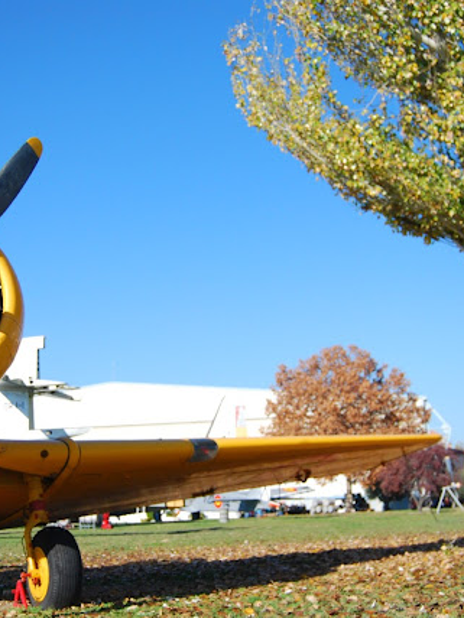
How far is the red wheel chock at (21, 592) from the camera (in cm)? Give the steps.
Endpoints: (22, 571), (22, 607)
Physical size ~ 32.4 cm
Apparent size = 607 - 571 = 36 px
Focal length ~ 810 px
Depth = focal length * physical size / apparent size = 810 * 32.4 / 36 = 729.0 cm
